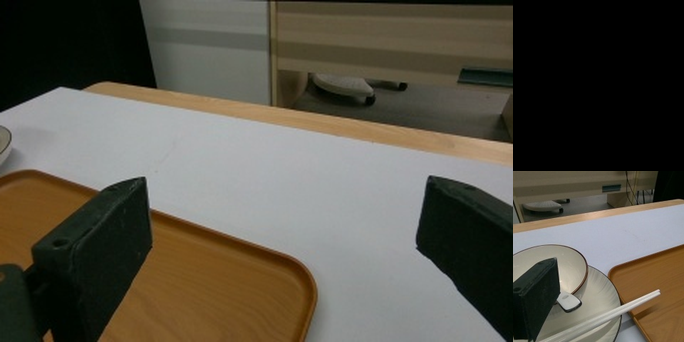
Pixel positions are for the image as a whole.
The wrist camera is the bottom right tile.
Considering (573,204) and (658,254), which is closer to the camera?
(658,254)

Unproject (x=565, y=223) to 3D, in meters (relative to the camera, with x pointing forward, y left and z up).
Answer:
(0.466, 0.096, 0.097)

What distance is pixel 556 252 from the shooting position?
0.790 ft

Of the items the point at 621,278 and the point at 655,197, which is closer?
the point at 621,278

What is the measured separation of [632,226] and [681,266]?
187mm

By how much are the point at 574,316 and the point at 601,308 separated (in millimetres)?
41

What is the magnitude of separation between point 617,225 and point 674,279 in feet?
0.746

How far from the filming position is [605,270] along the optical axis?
0.301 meters

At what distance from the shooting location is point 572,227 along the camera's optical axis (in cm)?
43.3

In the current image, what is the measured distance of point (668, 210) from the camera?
0.545m

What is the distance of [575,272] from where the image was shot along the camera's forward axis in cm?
23.1

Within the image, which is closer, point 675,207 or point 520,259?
point 520,259

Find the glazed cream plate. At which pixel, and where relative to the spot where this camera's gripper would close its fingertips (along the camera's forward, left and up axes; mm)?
(605, 295), offset (126, 5, -54)

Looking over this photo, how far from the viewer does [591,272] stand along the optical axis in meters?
0.261

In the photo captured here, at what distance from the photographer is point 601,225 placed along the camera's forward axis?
0.444m

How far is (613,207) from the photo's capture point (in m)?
1.997

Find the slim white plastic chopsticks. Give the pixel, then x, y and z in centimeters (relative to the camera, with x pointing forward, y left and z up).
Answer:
(612, 313), at (19.6, -1.8, -7.3)

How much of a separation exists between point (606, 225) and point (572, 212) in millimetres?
1493

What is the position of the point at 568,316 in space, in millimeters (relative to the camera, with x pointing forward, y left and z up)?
(219, 42, -85)
